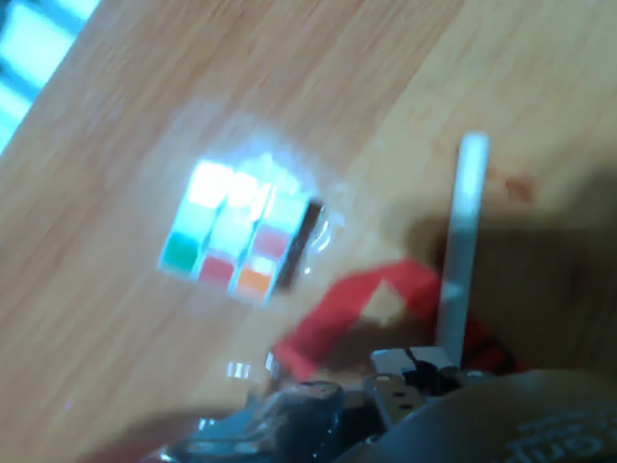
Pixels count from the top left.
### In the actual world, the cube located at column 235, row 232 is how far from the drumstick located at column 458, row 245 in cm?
12.4 centimetres

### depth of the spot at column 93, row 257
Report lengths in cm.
32.8 centimetres

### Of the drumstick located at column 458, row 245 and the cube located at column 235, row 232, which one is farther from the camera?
The drumstick

